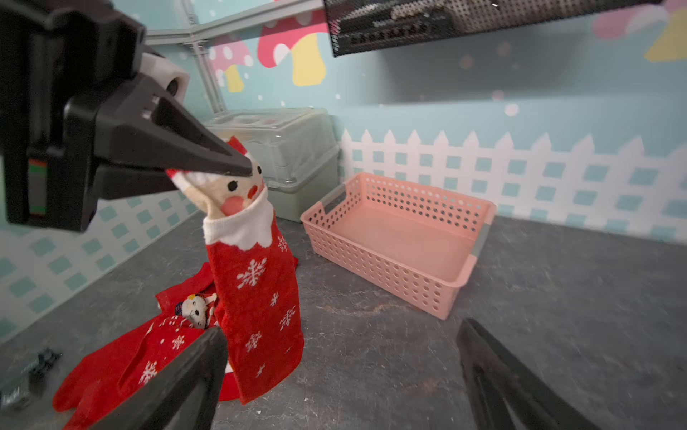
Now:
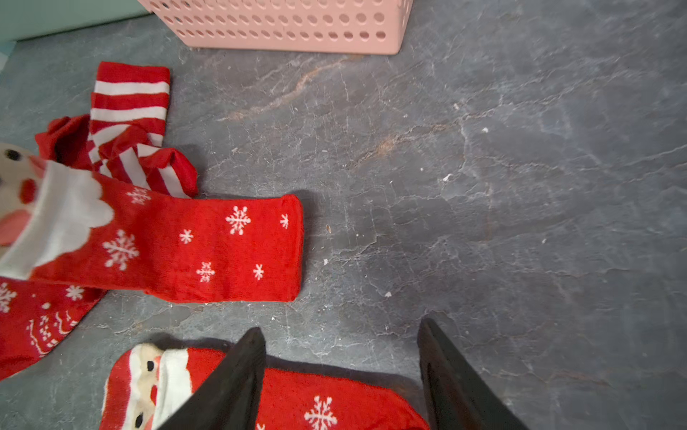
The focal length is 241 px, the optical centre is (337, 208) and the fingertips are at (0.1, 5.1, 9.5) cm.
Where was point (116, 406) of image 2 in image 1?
out of view
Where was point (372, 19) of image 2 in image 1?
[432, 292]
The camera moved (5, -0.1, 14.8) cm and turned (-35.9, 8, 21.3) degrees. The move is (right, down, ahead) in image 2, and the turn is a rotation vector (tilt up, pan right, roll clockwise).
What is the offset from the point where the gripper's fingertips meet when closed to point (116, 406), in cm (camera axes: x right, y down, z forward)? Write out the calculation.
Same point in image 1: out of view, so can't triangulate
Depth ≈ 19.6 cm
Right of the camera ≈ -18.1 cm
Down from the camera ≈ 15.1 cm
From the fingertips = (right, down, depth) − fingertips = (-18.1, 15.1, 19.6) − (0.1, 5.1, 9.5) = (-18.2, 10.0, 10.1) cm
Between the fingers? no
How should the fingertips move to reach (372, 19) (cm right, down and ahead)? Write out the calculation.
Same point in image 1: (432, 292)
Lens distortion: small, but non-square pixels can throw off triangulation
Depth ≈ 19.9 cm
Right of the camera ≈ 2.9 cm
Down from the camera ≈ -14.6 cm
From the fingertips = (right, down, depth) − fingertips = (2.9, -14.6, 19.9) − (0.1, 5.1, 9.5) = (2.8, -19.7, 10.4) cm
Between the fingers? no
